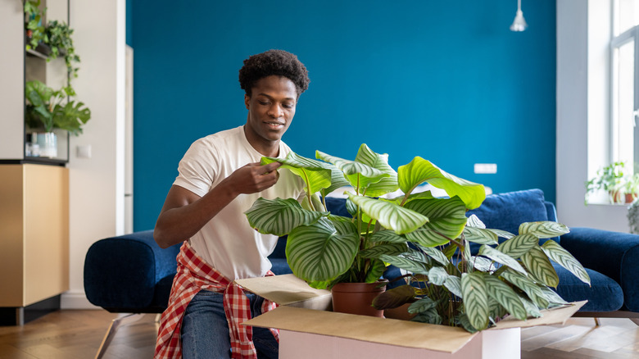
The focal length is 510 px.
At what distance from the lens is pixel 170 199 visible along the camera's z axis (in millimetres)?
1276

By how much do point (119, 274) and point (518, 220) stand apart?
2.02m

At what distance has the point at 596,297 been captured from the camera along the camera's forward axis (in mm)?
2146

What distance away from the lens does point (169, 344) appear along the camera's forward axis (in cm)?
125

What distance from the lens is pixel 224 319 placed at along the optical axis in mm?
1259

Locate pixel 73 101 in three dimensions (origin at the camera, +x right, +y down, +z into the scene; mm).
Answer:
(-1697, -539, 3521)

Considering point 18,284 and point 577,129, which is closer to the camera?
point 18,284

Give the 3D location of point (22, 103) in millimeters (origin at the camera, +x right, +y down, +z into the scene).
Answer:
(-1901, -485, 3270)

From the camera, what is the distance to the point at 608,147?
14.3 feet

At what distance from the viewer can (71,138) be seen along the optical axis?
370 centimetres

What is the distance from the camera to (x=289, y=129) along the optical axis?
4.98m

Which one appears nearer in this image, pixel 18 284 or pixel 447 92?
pixel 18 284

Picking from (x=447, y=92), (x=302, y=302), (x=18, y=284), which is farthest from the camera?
(x=447, y=92)

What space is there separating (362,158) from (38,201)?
301cm

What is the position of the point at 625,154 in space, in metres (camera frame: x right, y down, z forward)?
(2.54, -0.21, 4.25)

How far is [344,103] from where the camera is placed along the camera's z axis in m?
4.98

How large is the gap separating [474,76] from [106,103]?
10.8 ft

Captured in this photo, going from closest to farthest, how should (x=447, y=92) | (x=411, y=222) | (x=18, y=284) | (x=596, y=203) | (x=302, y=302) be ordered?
(x=411, y=222) < (x=302, y=302) < (x=18, y=284) < (x=596, y=203) < (x=447, y=92)

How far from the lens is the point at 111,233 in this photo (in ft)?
12.2

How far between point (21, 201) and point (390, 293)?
10.0 feet

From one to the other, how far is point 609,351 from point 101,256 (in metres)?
2.51

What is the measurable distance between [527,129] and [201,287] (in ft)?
14.0

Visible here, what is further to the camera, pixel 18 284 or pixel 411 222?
pixel 18 284
